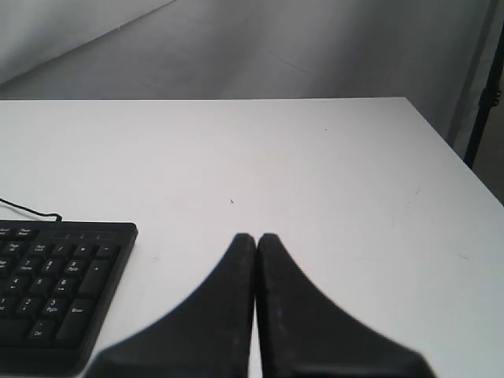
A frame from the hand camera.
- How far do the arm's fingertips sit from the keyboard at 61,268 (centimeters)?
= 26.2
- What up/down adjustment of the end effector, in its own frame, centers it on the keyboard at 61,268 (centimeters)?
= down by 11.3
